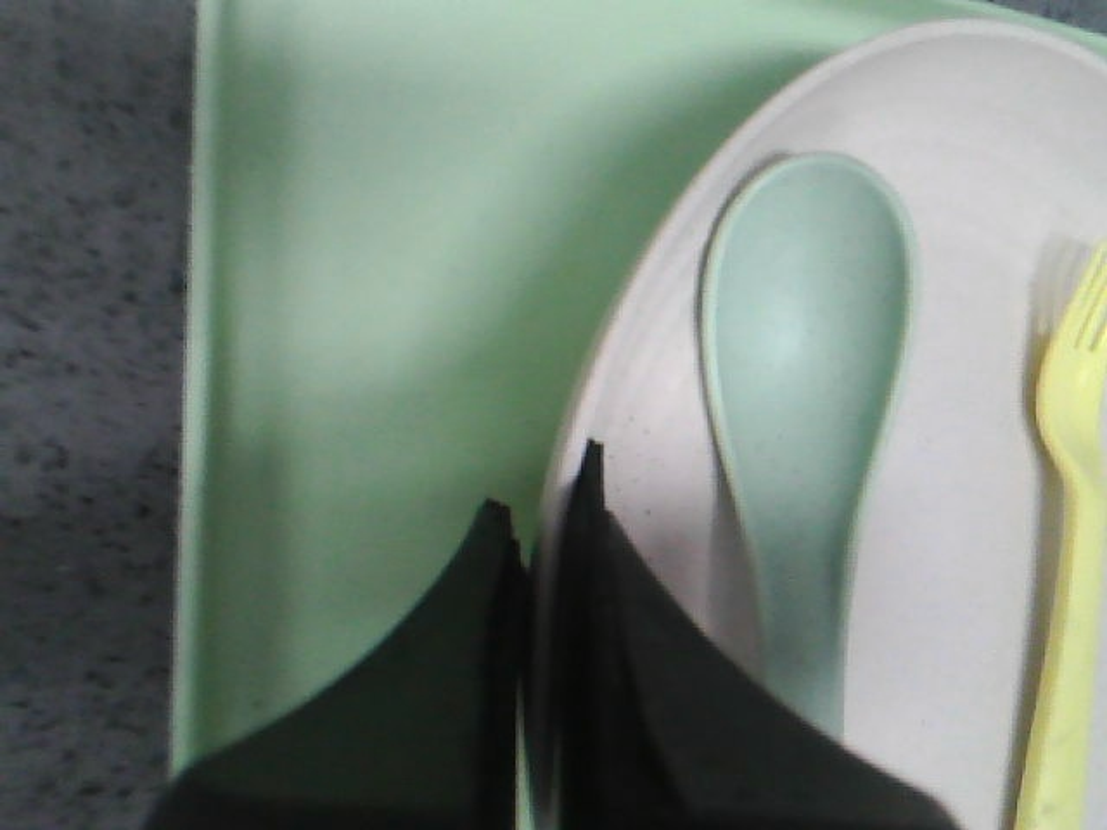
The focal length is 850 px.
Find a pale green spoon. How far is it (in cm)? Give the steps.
Location: (805, 396)
Opposite edges: (757, 611), (827, 155)
Size in pixels = √((827 − 757)² + (611 − 155)²) = 461 px
True size ≈ 9.5 cm
Distance from the camera = focal length × true size ÷ size in pixels = 850 × 9.5 ÷ 461 = 17.5 cm
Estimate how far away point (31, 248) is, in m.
0.135
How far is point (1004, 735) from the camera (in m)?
0.207
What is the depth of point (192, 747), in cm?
13.2
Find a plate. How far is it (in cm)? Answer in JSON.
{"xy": [988, 569], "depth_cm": 20.6}
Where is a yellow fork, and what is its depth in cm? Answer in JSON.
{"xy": [1066, 569], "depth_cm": 21.3}
